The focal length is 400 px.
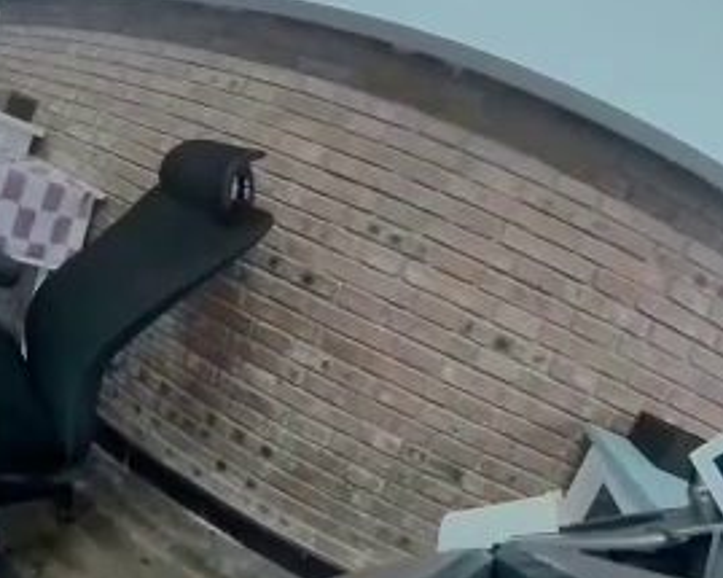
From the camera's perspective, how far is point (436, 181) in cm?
98.4

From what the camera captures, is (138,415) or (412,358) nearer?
(412,358)

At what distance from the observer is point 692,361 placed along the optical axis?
74.0 cm

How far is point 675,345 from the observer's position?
759 mm

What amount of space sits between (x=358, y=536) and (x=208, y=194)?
0.898 m

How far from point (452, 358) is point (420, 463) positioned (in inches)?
10.97

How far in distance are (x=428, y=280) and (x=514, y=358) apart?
27.9cm

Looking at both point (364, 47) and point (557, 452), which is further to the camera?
point (364, 47)

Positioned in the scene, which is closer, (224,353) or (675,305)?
(675,305)

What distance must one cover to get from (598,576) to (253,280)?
111.2cm

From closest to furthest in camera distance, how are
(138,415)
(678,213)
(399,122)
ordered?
(678,213)
(399,122)
(138,415)

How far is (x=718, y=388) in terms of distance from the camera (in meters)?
0.708

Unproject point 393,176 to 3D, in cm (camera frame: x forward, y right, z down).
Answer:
(102.1, 7.3, -28.3)

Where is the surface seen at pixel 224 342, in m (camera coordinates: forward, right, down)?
(1.139, -0.379, 0.140)

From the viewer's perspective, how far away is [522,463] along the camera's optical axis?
2.813 feet

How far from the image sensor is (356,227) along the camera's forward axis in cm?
104.0

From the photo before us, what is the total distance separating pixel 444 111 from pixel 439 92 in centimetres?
5.7

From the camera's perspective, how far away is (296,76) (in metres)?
1.141

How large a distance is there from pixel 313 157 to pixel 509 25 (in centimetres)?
58.1

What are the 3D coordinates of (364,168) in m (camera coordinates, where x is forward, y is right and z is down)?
(1.048, 0.000, -0.308)

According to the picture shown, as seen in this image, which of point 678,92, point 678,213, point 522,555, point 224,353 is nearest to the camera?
point 522,555

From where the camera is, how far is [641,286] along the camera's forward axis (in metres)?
0.801

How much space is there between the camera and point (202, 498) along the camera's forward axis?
1.134 metres
